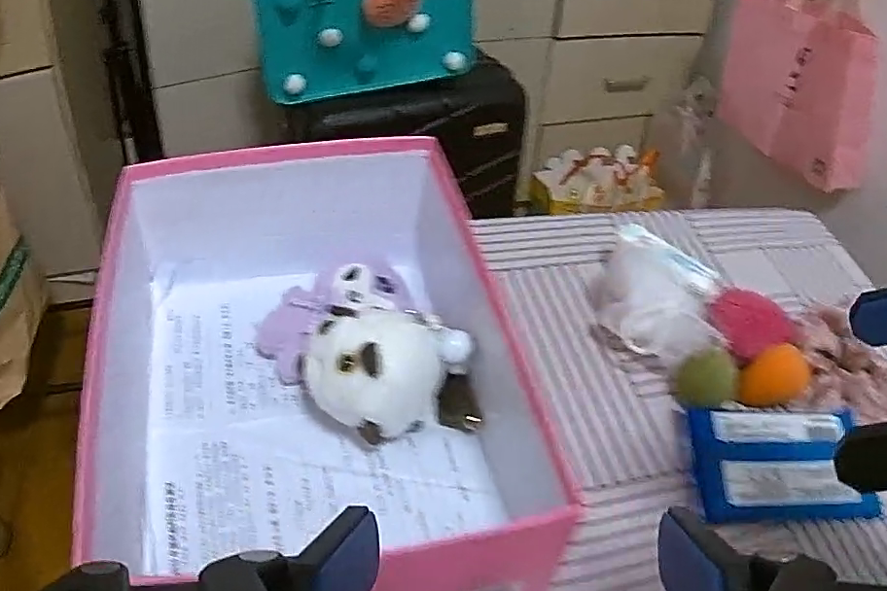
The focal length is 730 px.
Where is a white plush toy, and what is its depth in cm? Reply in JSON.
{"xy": [375, 368], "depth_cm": 37.4}
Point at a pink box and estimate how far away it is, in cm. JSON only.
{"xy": [202, 460], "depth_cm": 39.4}
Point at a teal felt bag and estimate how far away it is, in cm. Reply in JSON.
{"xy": [354, 13], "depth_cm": 86.6}
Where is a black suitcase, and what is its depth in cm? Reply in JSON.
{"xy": [473, 114], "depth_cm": 102.4}
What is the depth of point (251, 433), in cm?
41.4
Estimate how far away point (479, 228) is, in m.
0.58
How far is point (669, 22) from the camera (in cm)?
130.4
